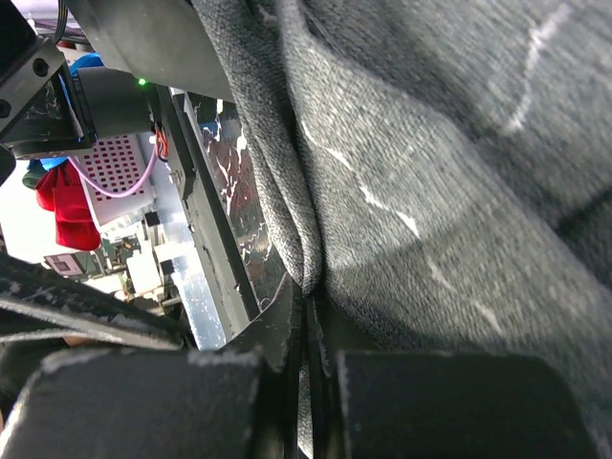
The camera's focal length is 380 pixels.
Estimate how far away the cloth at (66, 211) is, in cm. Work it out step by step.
True span ≈ 13.4 cm
Edge pixels: (51, 170), (80, 249)
Span in pixels = sqrt((80 - 51)^2 + (249 - 170)^2) = 84 px
Depth = focal length * true span / span in pixels = 380 * 13.4 / 84 = 60.6 cm
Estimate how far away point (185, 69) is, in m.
0.124
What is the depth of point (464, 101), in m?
0.068
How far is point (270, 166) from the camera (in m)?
0.109
